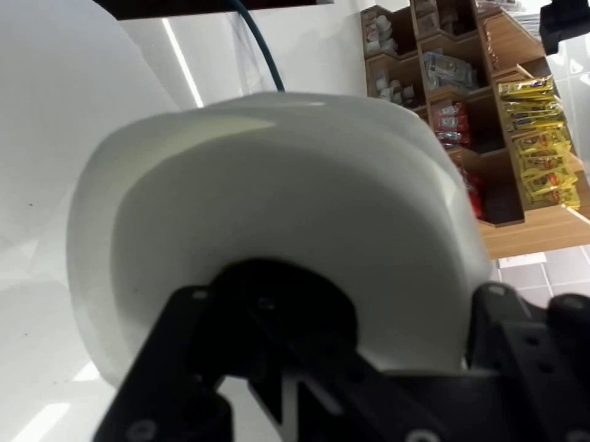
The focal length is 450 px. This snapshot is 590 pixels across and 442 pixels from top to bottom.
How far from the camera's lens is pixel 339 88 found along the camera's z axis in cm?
84.1

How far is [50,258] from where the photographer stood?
9.73 inches

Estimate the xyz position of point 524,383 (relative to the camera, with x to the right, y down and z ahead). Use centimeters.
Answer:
(4.4, 3.1, 8.4)

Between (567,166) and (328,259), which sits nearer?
(328,259)

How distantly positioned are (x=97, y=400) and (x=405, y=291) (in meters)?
0.205

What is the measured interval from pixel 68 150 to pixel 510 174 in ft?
2.486

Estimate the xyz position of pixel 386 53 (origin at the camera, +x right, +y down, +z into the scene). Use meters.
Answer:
(0.219, -0.398, 1.067)

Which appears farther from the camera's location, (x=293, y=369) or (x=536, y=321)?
(x=536, y=321)

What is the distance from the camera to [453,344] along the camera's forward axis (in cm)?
13.9

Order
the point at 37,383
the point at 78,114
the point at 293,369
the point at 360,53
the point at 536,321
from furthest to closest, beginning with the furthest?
1. the point at 360,53
2. the point at 78,114
3. the point at 37,383
4. the point at 536,321
5. the point at 293,369

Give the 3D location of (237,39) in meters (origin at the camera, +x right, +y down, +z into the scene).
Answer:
(-0.062, -0.198, 0.495)

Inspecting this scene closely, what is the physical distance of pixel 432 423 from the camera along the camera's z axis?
0.235ft

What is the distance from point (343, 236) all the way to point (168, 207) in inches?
2.15

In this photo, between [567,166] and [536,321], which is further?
[567,166]

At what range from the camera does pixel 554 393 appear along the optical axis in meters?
0.079

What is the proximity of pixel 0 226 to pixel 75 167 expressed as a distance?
6.0 cm

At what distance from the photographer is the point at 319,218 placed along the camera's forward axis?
133mm

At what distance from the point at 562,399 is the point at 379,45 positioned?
1.137 m

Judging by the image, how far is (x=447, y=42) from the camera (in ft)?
3.291

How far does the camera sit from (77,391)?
247mm

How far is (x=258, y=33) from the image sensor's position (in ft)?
1.673

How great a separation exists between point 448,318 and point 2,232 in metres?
0.212

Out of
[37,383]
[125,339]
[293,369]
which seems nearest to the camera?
[293,369]
